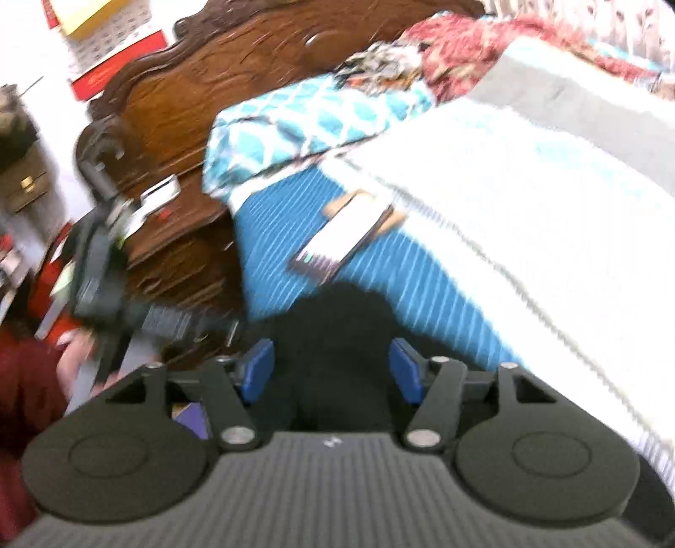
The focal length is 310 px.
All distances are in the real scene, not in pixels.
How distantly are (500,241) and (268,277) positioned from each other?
0.258 metres

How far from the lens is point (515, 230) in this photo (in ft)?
0.971

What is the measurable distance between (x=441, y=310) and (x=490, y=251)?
89 millimetres

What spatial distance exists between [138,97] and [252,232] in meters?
0.703

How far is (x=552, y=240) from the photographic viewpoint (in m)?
0.271

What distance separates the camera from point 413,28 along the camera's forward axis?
0.755 metres

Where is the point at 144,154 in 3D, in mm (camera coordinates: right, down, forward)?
(-579, -348, 791)

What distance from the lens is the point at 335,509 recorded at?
38mm

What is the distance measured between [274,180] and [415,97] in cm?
37.8

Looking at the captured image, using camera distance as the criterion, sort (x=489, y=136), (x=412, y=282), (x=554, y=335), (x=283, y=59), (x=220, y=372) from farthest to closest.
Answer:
(x=283, y=59)
(x=489, y=136)
(x=412, y=282)
(x=554, y=335)
(x=220, y=372)

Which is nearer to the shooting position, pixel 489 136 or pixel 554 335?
pixel 554 335

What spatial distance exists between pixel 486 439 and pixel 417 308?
0.703ft

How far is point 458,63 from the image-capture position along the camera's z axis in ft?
1.988

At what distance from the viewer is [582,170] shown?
0.338 metres

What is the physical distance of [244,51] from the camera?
2.452 feet

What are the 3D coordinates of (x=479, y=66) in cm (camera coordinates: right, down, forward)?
(34.9, -48.5, 58.2)

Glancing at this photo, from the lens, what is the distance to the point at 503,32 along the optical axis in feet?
1.818

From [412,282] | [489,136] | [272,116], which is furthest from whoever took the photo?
[272,116]

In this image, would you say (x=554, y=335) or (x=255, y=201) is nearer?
(x=554, y=335)

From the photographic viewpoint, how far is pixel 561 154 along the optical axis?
0.371 metres

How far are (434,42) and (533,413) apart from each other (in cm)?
92.4

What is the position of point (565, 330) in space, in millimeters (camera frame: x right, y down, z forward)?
(185, 49, 199)
